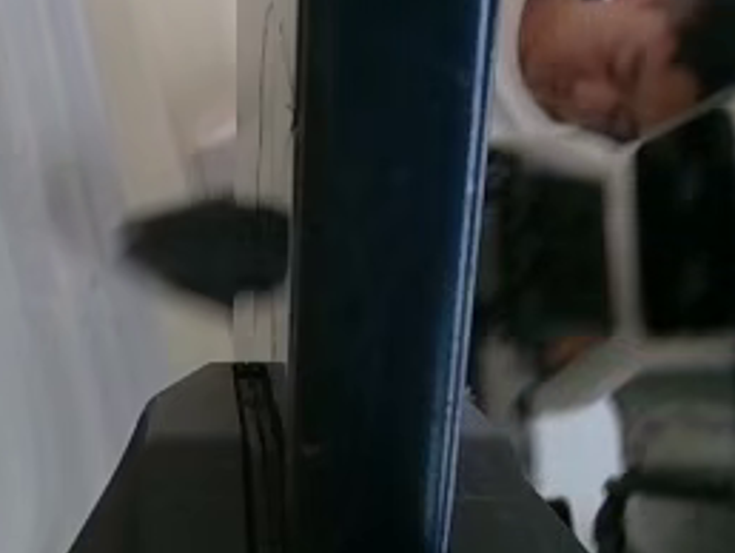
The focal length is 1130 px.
What's the depth to pixel (437, 451)?
A: 0.063 metres
B: 0.138 metres
A: 0.063 metres
Estimate how far from the lens pixel (679, 226) is.
A: 0.220 metres
B: 0.404 metres
C: 0.742 metres
A: 0.220 metres
distance from camera to pixel (306, 75)?
A: 0.028 metres
B: 0.061 metres
B: 0.061 metres
Camera distance of pixel (423, 548)?
A: 0.064 metres
B: 0.042 metres
A: 0.064 metres
Pick the nearer of pixel (482, 523) and pixel (568, 380).
A: pixel (568, 380)
B: pixel (482, 523)
B: pixel (482, 523)
Looking at this photo, what's the depth of pixel (235, 437)?
A: 0.021 metres
B: 0.032 metres
C: 0.050 metres
D: 0.077 metres
D: 0.077 metres
Measure the straight-line distance from pixel (679, 226) to pixel (423, 548).
A: 0.340 metres
B: 0.040 metres
C: 0.082 metres
D: 0.167 metres
D: 0.167 metres
